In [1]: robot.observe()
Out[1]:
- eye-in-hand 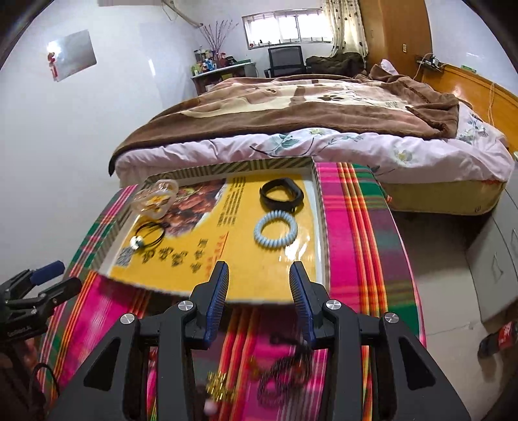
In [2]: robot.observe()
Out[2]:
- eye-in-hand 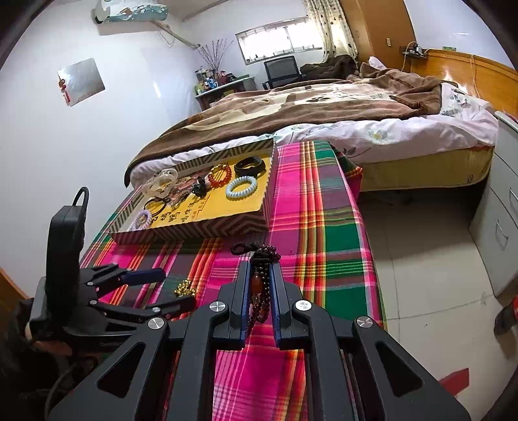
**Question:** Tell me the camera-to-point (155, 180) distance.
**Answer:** 38.8 cm.

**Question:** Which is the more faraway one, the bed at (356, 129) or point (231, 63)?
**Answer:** Point (231, 63).

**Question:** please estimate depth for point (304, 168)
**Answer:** 32.9 cm.

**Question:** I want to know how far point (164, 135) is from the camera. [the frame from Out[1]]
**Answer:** 71.4 cm.

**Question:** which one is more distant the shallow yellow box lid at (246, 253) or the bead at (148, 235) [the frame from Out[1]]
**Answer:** The bead.

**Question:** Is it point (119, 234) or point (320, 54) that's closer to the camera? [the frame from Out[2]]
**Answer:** Point (119, 234).

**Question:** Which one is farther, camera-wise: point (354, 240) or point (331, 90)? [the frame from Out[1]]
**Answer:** Point (331, 90).

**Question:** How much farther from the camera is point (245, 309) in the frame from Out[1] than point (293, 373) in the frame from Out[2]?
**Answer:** 7.0 cm.

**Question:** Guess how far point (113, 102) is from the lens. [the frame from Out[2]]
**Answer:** 118.2 cm.

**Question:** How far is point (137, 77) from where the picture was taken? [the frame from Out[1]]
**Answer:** 125.1 cm.

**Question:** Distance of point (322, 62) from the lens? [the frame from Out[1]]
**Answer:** 165.3 cm.

